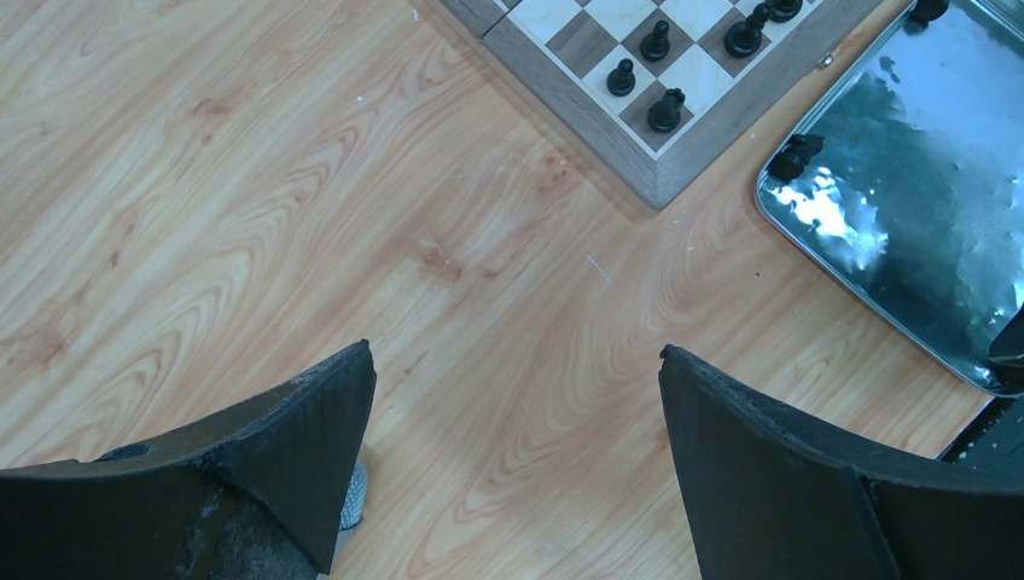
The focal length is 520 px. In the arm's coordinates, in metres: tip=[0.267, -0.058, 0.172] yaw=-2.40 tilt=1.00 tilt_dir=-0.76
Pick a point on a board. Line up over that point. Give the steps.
Board: at (556, 41)
Where the gripper would land: (544, 352)
Gap right in the image ≈ 0.006 m
Gap up in the image ≈ 0.177 m
Image right, in the arm's axes = (cos(yaw), sin(yaw)) = (cos(-2.40), sin(-2.40)) = (-0.737, -0.675)
Image up, in the arm's axes = (-sin(yaw), cos(yaw)) = (0.675, -0.737)
Move = gap right × image right + gap up × image up = 0.006 × (-0.737, -0.675) + 0.177 × (0.675, -0.737) = (0.115, -0.134) m
Goal = tip + move = (0.267, -0.058) + (0.115, -0.134) = (0.382, -0.192) m
Length of the move = √(0.115² + (-0.134)²) = 0.177 m
Lined up before the move (within 0.02 m)? 0.177 ≥ 0.02, so no
